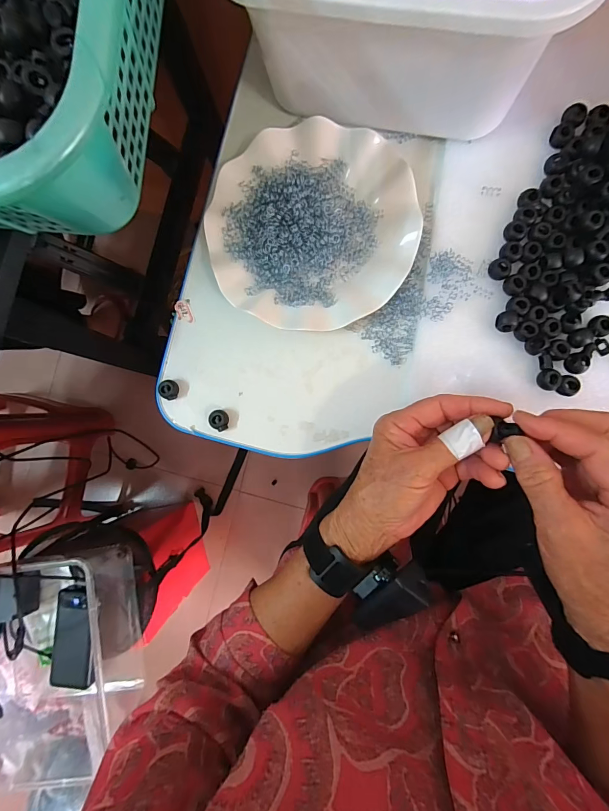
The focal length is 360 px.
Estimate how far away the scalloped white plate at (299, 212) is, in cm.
32.7
